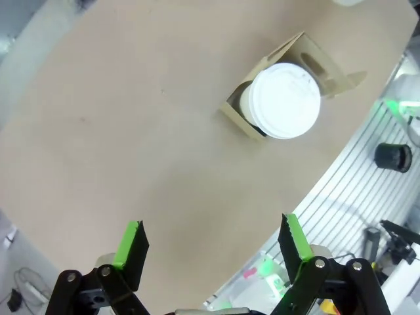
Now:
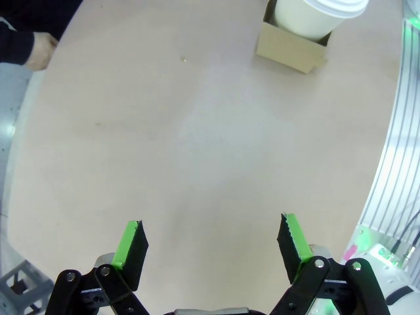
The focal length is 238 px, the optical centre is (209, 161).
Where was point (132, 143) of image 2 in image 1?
[104, 145]
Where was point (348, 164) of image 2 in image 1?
[259, 213]
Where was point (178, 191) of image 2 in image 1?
[127, 192]
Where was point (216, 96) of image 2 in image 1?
[176, 132]
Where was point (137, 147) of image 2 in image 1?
[107, 149]
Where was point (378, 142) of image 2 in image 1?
[291, 205]
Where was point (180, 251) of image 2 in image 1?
[117, 233]
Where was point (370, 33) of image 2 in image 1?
[328, 117]
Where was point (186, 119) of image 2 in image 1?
[149, 142]
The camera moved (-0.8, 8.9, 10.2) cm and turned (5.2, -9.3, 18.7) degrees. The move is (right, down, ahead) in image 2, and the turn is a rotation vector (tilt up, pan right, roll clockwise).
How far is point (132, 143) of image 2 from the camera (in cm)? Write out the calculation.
Match in image 1: (104, 145)
Lens distortion: too large to triangulate
Estimated depth ≈ 33.8 cm
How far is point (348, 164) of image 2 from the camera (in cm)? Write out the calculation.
Match in image 1: (259, 213)
Lens distortion: too large to triangulate
Estimated depth ≈ 31.3 cm
